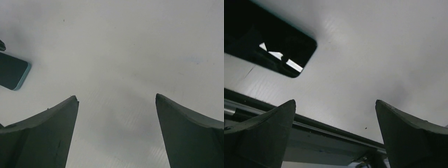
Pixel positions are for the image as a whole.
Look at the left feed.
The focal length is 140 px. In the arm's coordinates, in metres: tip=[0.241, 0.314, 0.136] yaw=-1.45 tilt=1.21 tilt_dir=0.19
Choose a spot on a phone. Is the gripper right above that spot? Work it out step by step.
Phone: pixel (13, 75)
Spot straight below the gripper: (129, 111)
Offset right in the picture ≈ -0.260 m
Offset up in the picture ≈ 0.084 m
Picture right, in the arm's axes = (cos(yaw), sin(yaw)) = (cos(-1.45), sin(-1.45)) = (0.121, -0.993)
Picture up, in the arm's axes = (-sin(yaw), cos(yaw)) = (0.993, 0.121)
Move = offset right × picture right + offset up × picture up = -0.260 × (0.121, -0.993) + 0.084 × (0.993, 0.121) = (0.052, 0.268) m
Goal = tip + move = (0.241, 0.314) + (0.052, 0.268) = (0.293, 0.582) m
Distance to move = √(0.052² + 0.268²) = 0.273 m
Lined up (within 0.02 m)? 0.273 ≥ 0.02, so no
